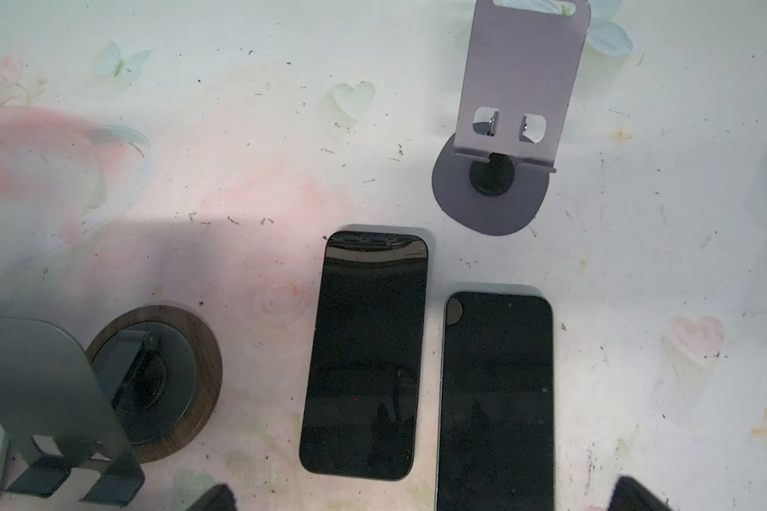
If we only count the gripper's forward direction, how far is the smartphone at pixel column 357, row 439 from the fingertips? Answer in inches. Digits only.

4

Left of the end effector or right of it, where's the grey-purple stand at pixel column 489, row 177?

right

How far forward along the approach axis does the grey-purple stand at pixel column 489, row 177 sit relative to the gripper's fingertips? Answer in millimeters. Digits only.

222

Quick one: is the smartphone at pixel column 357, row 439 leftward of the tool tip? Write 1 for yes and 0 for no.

1

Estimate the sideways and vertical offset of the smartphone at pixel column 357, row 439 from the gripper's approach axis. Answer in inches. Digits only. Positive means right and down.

(-1, 4)

